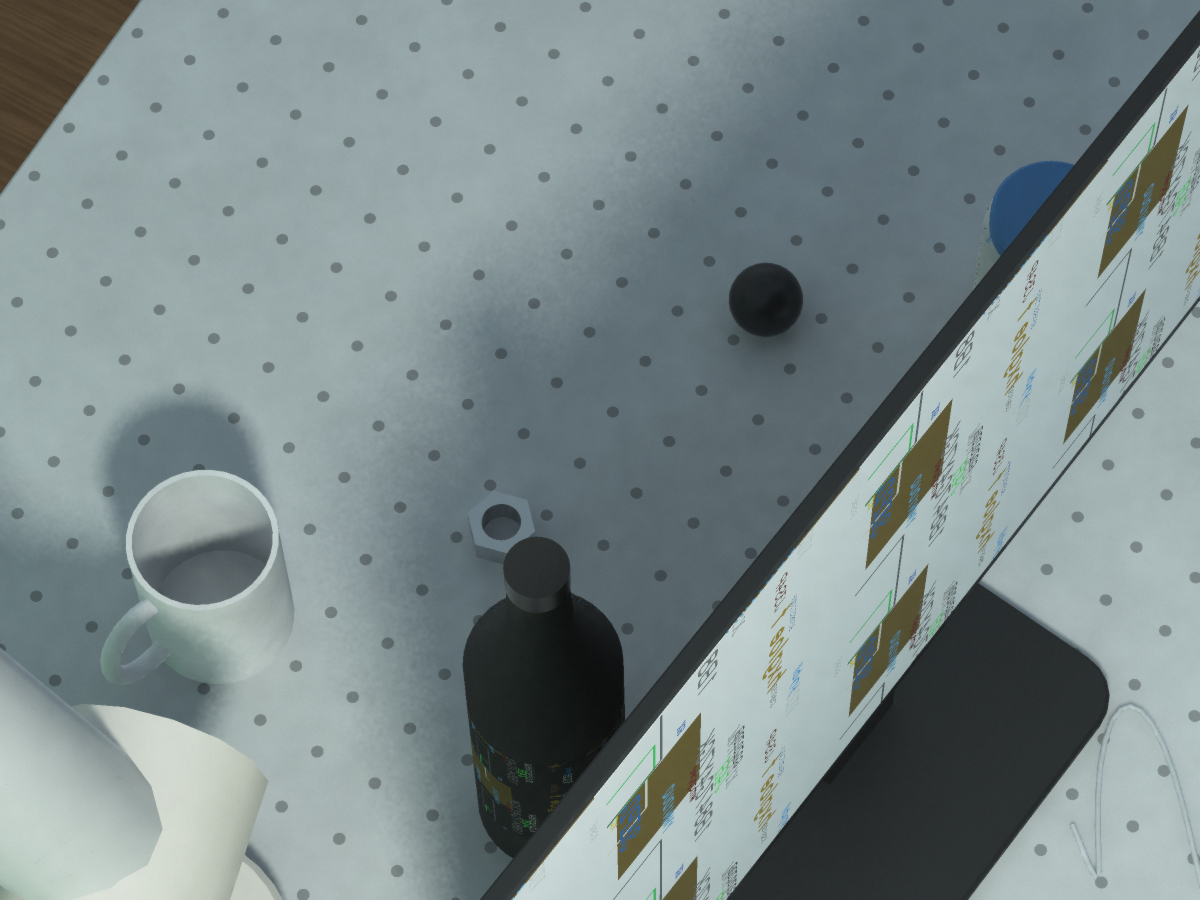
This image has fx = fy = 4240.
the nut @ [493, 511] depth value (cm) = 222
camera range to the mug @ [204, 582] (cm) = 221
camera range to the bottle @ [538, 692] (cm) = 196
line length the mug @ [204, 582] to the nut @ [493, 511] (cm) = 16
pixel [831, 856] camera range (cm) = 214
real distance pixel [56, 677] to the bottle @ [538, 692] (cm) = 35
